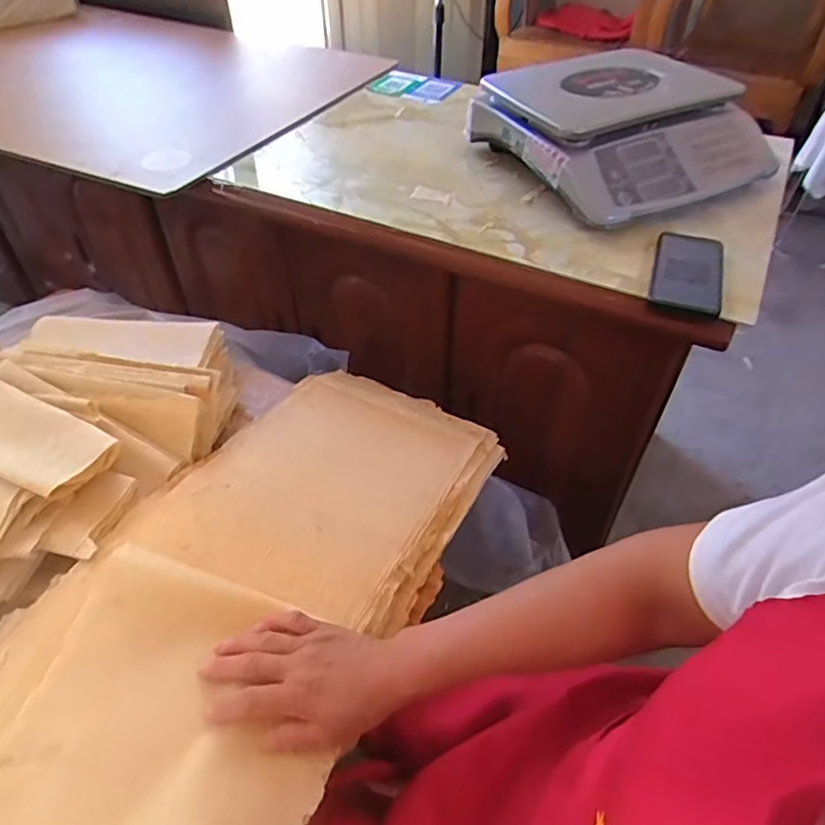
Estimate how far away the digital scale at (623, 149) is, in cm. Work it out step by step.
Edge pixels: (468, 140), (740, 83)
Actual size across the line of sight ~ 41.1 cm
Size in the image = sqrt((740 - 468)**2 + (140 - 83)**2) = 278 px
Focal length ~ 590 px
Depth = focal length * actual size / size in the image = 590 * 41.1 / 278 = 87.2 cm
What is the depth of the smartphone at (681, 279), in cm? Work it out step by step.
Edge pixels: (694, 236), (681, 311)
Actual size across the line of sight ~ 9.1 cm
Size in the image = sqrt((694 - 681)**2 + (311 - 236)**2) = 76 px
Depth = focal length * actual size / size in the image = 590 * 9.1 / 76 = 70.6 cm
